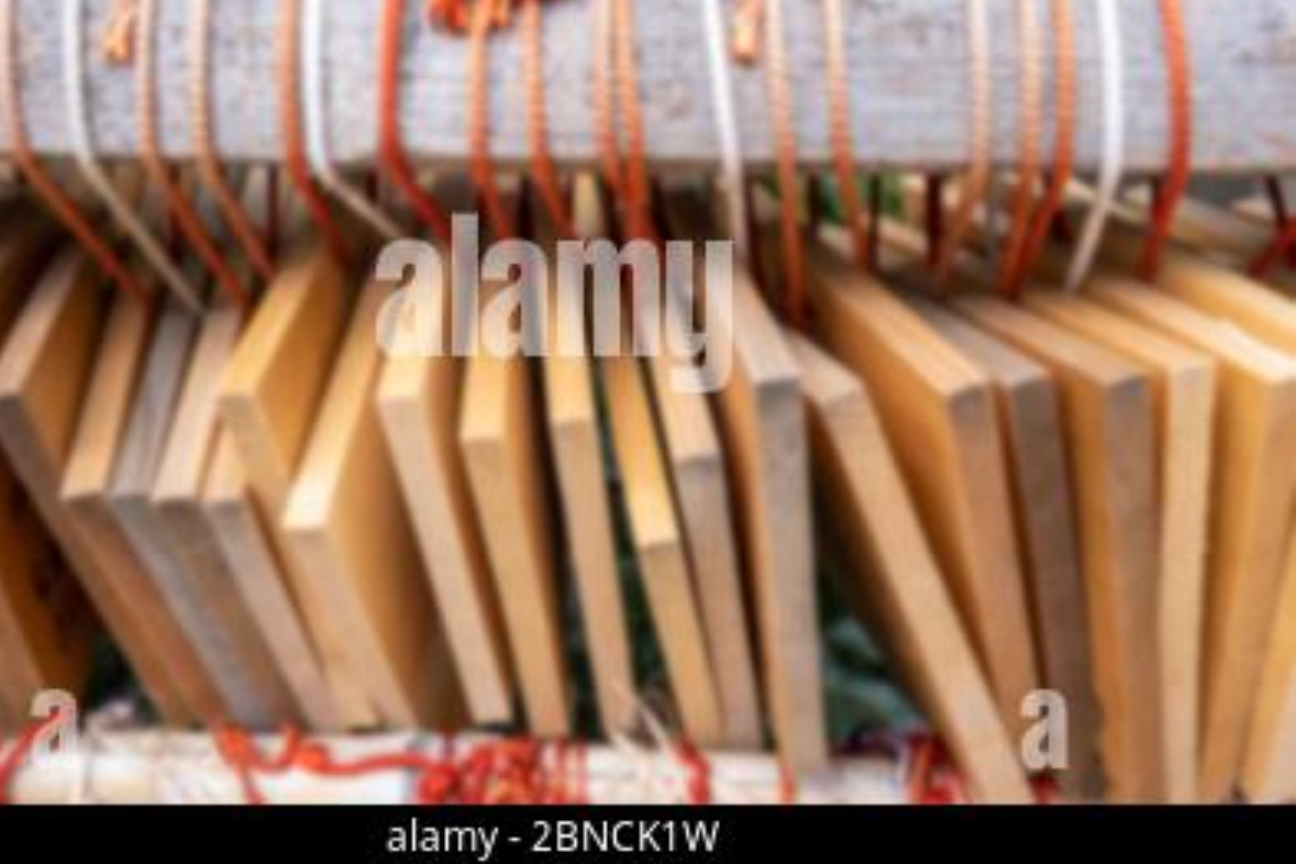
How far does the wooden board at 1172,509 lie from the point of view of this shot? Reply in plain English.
Looking through the camera, the wooden board at 1172,509 is about 37.4 centimeters away.
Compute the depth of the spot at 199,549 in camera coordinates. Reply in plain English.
From the viewpoint of this photo, the spot at 199,549 is 39.8 centimeters away.
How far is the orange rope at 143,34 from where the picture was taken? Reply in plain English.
The camera is separated from the orange rope at 143,34 by 37.7 centimeters.
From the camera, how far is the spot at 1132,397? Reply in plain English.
The spot at 1132,397 has a depth from the camera of 36.0 centimeters.
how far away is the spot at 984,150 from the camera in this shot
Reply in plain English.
The spot at 984,150 is at a depth of 37.1 centimeters.
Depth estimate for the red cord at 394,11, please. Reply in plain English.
The red cord at 394,11 sits 37.4 centimeters from the camera.
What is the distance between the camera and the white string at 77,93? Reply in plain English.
From the look of it, the white string at 77,93 is 37.9 centimeters from the camera.
